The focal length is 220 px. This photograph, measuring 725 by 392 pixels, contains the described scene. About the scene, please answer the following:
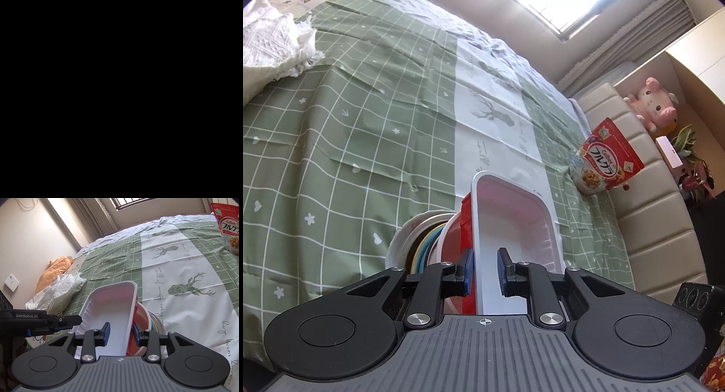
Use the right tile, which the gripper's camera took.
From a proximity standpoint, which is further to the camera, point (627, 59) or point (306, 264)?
point (627, 59)

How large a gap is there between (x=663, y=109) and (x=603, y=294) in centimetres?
161.8

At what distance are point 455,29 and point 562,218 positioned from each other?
901 millimetres

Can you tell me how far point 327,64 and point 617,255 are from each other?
3.364 ft

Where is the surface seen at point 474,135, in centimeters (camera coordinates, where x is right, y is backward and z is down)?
(-2.3, -49.7, -14.4)

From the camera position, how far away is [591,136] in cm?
72.3

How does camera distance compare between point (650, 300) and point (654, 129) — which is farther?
point (654, 129)

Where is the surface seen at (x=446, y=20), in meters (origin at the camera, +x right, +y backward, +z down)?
(-0.182, -0.804, -0.840)

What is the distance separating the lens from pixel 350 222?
253 millimetres

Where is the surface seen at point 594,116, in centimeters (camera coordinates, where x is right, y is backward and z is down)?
(68.4, -123.4, -51.4)

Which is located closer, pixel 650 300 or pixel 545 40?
pixel 650 300

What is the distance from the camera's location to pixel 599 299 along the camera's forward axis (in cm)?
6.5

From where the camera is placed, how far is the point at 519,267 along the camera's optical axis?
106 mm

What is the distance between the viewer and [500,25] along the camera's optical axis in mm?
1593

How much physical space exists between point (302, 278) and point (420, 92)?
16.88 inches

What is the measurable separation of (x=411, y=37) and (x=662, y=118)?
4.878 feet

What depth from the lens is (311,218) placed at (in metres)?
0.204

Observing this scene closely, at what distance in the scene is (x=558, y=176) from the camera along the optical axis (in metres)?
0.663

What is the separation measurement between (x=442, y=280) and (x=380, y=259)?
0.203 meters

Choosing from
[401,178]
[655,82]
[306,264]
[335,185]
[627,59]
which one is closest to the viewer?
[306,264]

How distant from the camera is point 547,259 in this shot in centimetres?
22.4

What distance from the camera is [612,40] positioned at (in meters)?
1.467

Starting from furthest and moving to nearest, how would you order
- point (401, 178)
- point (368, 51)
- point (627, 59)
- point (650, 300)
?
point (627, 59), point (368, 51), point (401, 178), point (650, 300)
